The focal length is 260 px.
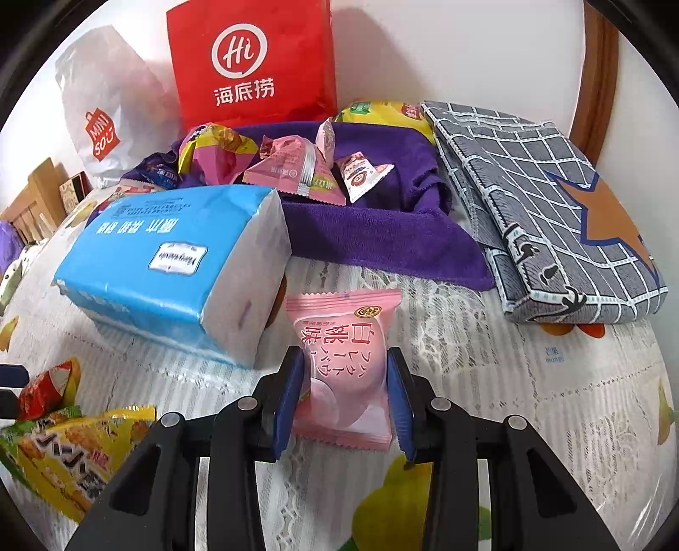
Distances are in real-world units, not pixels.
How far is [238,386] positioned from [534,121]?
1.891ft

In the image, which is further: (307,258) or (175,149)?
(175,149)

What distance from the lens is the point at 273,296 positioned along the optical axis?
146 millimetres

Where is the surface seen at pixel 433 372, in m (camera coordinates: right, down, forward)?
(0.045, 0.042, 0.121)

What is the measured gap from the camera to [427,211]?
144mm

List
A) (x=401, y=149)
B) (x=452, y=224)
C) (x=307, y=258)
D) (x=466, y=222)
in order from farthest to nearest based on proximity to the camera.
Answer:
(x=401, y=149) > (x=466, y=222) > (x=307, y=258) > (x=452, y=224)

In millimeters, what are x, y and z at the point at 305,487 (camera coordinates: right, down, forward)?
(-17, 85, 87)

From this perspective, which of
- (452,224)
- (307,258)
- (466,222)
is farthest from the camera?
(466,222)

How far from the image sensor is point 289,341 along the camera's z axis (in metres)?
0.13

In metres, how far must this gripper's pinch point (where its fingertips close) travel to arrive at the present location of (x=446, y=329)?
0.06

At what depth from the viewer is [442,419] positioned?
0.225ft

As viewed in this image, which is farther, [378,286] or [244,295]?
[378,286]

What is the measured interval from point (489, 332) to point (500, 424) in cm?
7.7

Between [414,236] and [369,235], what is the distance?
0.085ft

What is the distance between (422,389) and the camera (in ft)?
0.28

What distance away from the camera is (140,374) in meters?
0.11

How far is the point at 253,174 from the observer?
0.17 m

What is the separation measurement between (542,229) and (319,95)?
11.32 inches

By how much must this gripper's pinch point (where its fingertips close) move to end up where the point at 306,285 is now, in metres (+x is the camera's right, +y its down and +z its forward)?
(-0.024, -0.038, 0.028)

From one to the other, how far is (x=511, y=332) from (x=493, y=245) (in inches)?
2.54

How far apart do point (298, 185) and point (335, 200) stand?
1.23 inches

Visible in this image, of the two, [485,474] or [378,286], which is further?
[378,286]

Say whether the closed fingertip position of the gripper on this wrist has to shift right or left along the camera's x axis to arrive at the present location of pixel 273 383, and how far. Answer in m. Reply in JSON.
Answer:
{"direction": "left", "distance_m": 0.027}

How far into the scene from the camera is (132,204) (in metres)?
0.12

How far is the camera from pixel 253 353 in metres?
0.12

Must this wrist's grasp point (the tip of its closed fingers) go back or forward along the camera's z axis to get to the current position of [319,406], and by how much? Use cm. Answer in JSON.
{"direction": "back", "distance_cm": 2.6}

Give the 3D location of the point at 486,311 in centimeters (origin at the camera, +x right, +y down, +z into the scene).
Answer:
(8.8, 1.4, 14.4)
